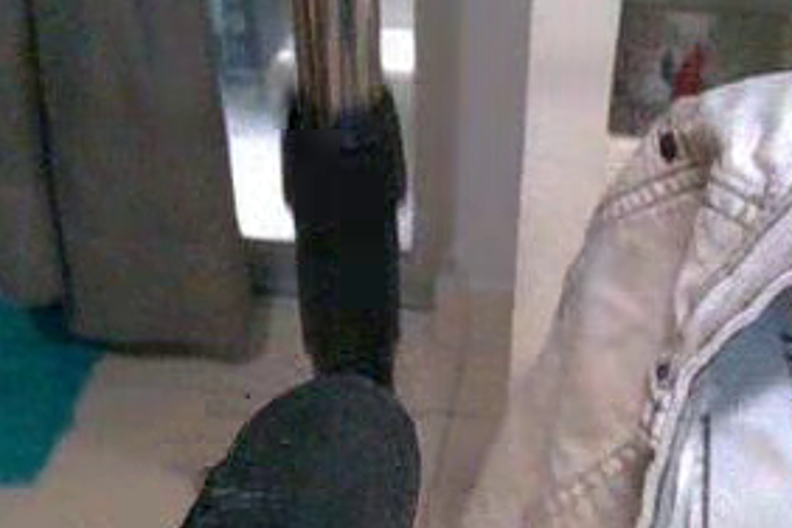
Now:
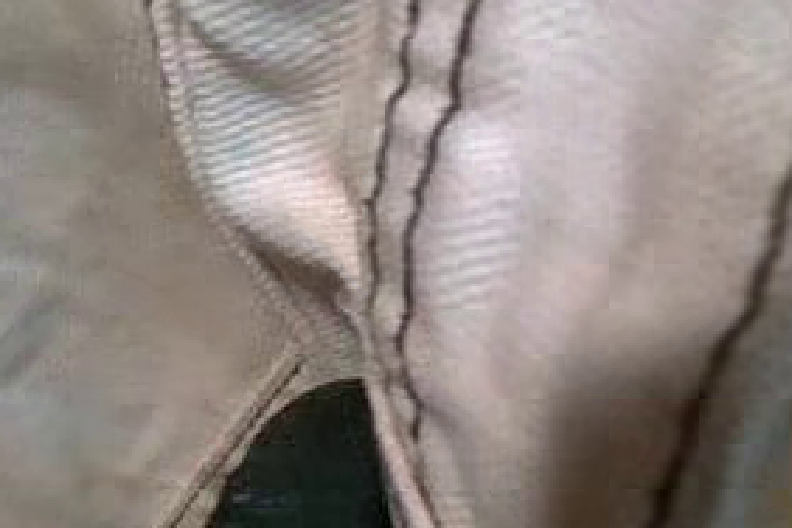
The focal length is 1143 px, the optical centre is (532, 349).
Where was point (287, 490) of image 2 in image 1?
on the gripper
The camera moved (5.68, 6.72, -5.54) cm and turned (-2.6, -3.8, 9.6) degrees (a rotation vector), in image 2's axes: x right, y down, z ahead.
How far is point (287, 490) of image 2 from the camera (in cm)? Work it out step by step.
Match in image 1: it moves with the camera, so can't triangulate
Estimated depth: about 7.5 cm
